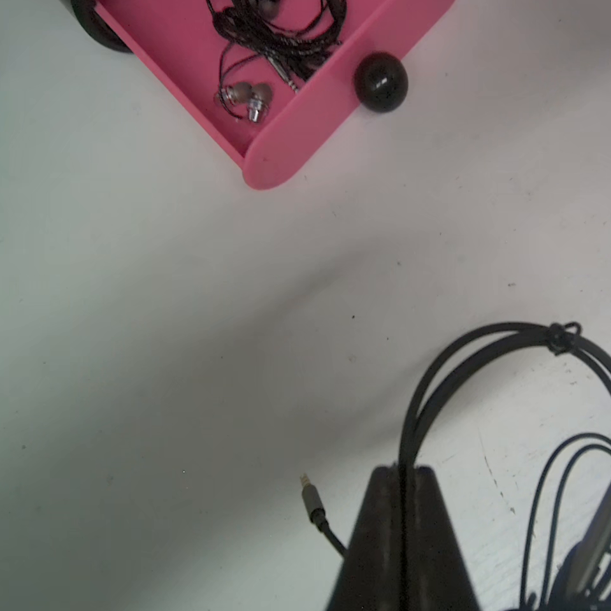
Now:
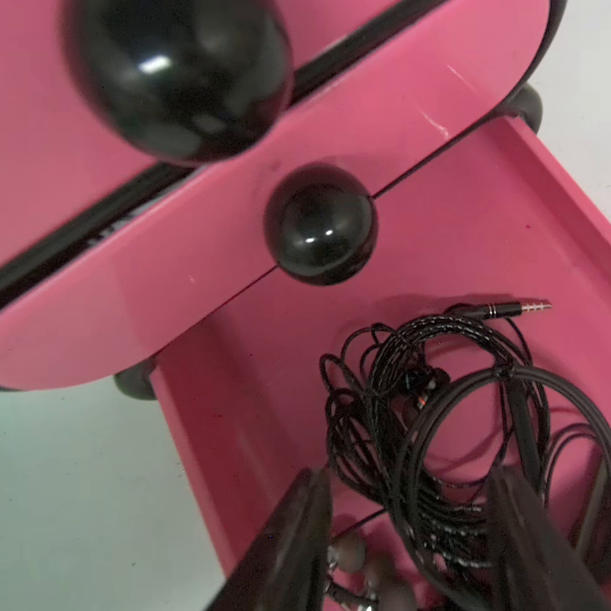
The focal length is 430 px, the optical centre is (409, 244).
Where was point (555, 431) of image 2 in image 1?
[354, 1]
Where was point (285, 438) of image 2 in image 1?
[195, 49]
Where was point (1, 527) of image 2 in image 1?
[28, 174]
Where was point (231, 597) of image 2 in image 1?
on the gripper
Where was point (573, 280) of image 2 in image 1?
out of view
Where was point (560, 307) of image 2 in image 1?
out of view
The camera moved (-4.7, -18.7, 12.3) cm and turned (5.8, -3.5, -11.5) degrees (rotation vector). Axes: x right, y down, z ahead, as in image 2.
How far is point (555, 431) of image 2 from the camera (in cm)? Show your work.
In image 1: (354, 1)
Lens distortion: small, but non-square pixels can throw off triangulation
Estimated depth: about 16.6 cm
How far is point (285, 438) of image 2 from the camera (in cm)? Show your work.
In image 1: (195, 49)
Lens distortion: small, but non-square pixels can throw off triangulation
Estimated depth: about 17.6 cm
